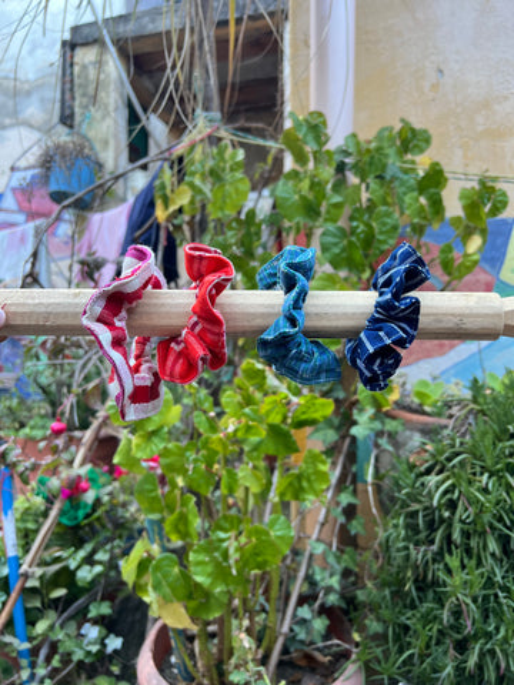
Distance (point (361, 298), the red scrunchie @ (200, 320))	12 cm
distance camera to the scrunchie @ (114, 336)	58 cm
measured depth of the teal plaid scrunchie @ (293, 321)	60 cm
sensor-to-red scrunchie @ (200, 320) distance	60 cm
